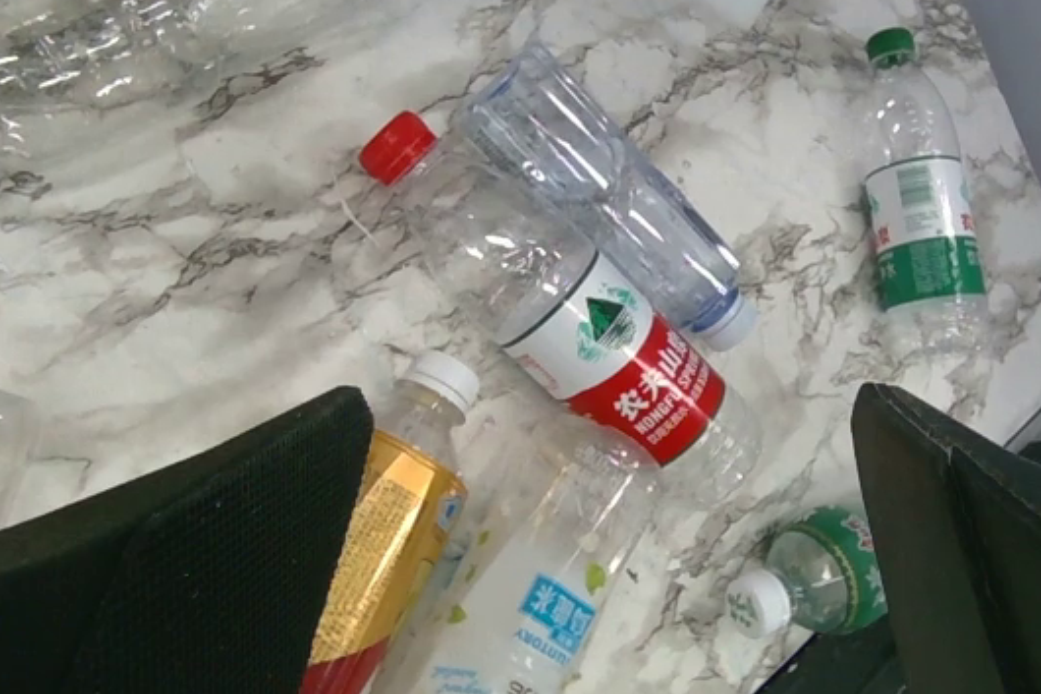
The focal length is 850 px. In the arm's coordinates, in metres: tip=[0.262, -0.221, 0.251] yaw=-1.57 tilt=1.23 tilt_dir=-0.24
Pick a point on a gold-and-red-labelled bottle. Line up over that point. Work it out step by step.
Gold-and-red-labelled bottle: at (413, 492)
Going straight down, the gripper lands at: (293, 481)
Offset right in the image ~ 0.028 m
Offset up in the image ~ -0.007 m
Image right, in the arm's axes = (cos(yaw), sin(yaw)) = (cos(-1.57), sin(-1.57)) = (0.001, -1.000)
Image up, in the arm's axes = (-sin(yaw), cos(yaw)) = (1.000, 0.001)
Move = offset right * image right + offset up * image up = 0.028 * (0.001, -1.000) + (-0.007) * (1.000, 0.001) = (-0.007, -0.028) m
Goal = tip + move = (0.262, -0.221) + (-0.007, -0.028) = (0.255, -0.249) m
Length of the move = sqrt((-0.007)**2 + (-0.028)**2) = 0.029 m
Lined up already (within 0.02 m)? 0.029 >= 0.02, so no
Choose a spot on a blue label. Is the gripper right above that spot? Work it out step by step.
Blue label: at (552, 604)
Going straight down, the gripper lands at: (293, 481)
Offset right in the image ~ 0.087 m
Offset up in the image ~ -0.048 m
Image right, in the arm's axes = (cos(yaw), sin(yaw)) = (cos(-1.57), sin(-1.57)) = (0.001, -1.000)
Image up, in the arm's axes = (-sin(yaw), cos(yaw)) = (1.000, 0.001)
Move = offset right * image right + offset up * image up = 0.087 * (0.001, -1.000) + (-0.048) * (1.000, 0.001) = (-0.048, -0.087) m
Goal = tip + move = (0.262, -0.221) + (-0.048, -0.087) = (0.214, -0.308) m
Length of the move = sqrt((-0.048)**2 + (-0.087)**2) = 0.099 m
Lined up (within 0.02 m)? 0.099 >= 0.02, so no
